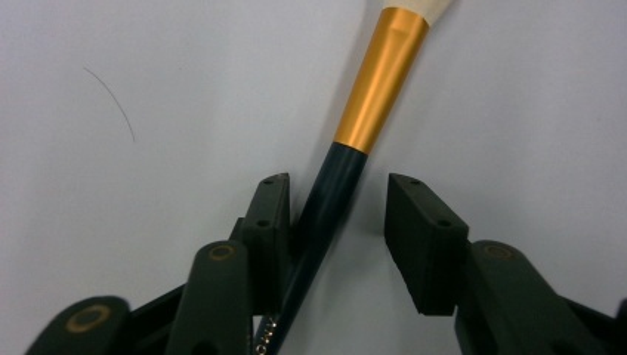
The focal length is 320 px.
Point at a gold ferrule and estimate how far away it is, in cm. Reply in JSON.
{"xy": [401, 30], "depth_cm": 9.0}
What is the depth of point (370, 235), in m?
0.113
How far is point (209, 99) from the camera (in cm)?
11.2
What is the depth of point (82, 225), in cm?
11.3
